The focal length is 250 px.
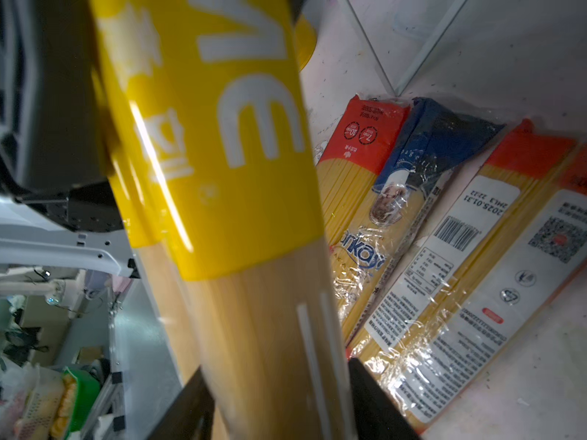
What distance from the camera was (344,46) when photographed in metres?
0.390

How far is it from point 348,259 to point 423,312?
3.13 inches

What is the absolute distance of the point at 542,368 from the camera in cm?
18.8

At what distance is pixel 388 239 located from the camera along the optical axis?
250 mm

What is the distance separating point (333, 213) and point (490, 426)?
0.210 meters

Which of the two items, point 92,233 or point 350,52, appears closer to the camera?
point 92,233

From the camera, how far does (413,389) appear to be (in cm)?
20.5

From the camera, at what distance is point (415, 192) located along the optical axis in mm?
242

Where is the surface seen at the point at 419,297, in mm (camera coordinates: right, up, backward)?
(108, -63, -224)

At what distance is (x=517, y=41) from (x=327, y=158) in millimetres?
198

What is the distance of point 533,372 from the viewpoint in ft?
0.623

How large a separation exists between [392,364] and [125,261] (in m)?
0.378

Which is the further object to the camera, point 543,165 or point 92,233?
point 92,233

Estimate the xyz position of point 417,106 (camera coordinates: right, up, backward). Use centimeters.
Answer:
(12.2, 10.5, -25.9)

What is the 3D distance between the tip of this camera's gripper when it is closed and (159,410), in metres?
0.558

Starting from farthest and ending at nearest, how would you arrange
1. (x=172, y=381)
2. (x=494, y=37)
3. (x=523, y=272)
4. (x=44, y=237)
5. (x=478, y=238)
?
(x=172, y=381), (x=44, y=237), (x=494, y=37), (x=478, y=238), (x=523, y=272)

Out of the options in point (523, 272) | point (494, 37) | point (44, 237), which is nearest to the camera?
point (523, 272)

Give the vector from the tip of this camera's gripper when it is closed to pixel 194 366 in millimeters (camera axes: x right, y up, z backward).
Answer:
(-32, -2, 0)

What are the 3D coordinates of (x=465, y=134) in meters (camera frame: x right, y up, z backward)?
(0.148, 0.069, -0.230)

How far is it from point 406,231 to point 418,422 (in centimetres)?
14.5

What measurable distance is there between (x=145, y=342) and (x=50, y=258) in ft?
1.177

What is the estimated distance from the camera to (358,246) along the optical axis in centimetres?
26.3

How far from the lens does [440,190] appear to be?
0.234 m

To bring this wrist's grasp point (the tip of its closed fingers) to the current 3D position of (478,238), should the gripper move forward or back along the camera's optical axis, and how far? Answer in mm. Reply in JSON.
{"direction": "forward", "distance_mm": 114}

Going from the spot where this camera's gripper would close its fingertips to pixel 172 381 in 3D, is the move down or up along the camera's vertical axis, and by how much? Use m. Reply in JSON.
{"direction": "down", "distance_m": 0.249}

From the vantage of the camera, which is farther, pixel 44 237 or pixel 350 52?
pixel 350 52

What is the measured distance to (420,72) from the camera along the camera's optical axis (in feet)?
1.008
